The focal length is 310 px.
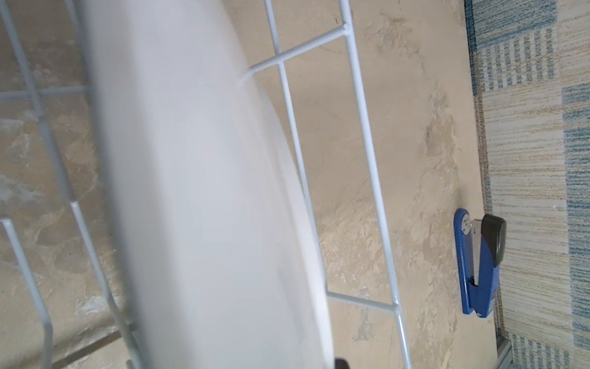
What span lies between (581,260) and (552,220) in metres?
0.068

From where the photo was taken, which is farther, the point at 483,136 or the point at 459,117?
the point at 483,136

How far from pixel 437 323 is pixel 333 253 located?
232mm

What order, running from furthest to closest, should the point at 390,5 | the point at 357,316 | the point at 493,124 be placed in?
the point at 493,124 → the point at 390,5 → the point at 357,316

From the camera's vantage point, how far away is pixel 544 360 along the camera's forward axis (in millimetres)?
532

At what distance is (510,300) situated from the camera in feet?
1.834

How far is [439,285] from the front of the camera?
418 mm

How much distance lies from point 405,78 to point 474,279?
30.0 cm

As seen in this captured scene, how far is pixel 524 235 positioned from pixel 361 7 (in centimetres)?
45.8

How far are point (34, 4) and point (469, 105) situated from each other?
494 millimetres

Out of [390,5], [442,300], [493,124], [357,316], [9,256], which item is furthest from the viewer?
[493,124]

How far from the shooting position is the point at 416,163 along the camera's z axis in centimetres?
38.5

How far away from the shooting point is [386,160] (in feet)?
1.150

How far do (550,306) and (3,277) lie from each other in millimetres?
698

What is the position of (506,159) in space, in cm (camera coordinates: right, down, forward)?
(36.3, -4.1, 51.3)

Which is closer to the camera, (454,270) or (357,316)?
(357,316)

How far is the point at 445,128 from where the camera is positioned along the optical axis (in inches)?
16.74

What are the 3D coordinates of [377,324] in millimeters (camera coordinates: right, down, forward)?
(92, 147, 339)

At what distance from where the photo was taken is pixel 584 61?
1.329 feet

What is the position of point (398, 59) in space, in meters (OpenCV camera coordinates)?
(0.121, -0.136, 0.363)

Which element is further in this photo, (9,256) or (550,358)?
(550,358)

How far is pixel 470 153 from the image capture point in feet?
1.543

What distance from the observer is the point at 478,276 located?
0.433 meters
